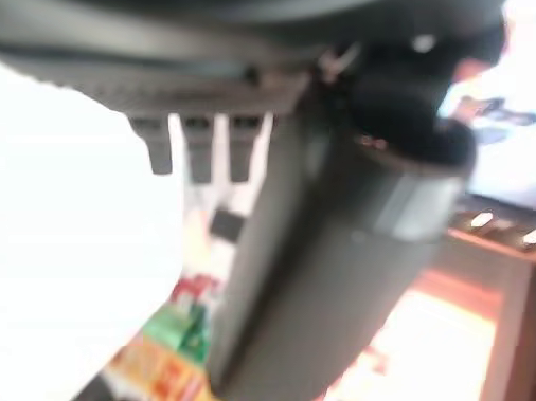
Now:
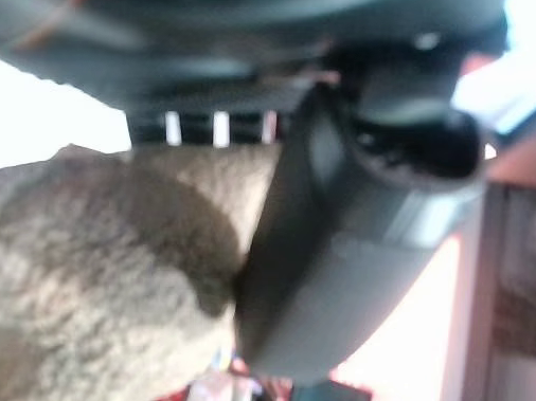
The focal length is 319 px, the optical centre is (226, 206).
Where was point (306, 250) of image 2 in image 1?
on the gripper
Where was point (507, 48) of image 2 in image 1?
on the gripper
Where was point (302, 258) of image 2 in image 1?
on the gripper
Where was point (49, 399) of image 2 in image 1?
out of view
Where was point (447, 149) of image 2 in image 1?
on the gripper
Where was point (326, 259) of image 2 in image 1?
on the gripper
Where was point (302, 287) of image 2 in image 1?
on the gripper
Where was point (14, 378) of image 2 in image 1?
out of view
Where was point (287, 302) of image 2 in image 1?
on the gripper
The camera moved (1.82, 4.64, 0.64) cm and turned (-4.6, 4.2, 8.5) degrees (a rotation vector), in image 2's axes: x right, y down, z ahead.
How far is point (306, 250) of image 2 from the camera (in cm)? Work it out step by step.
Match in image 1: it moves with the camera, so can't triangulate
Depth ~ 6.2 cm
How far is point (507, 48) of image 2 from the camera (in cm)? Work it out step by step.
Match in image 1: it moves with the camera, so can't triangulate
Depth ~ 6.3 cm
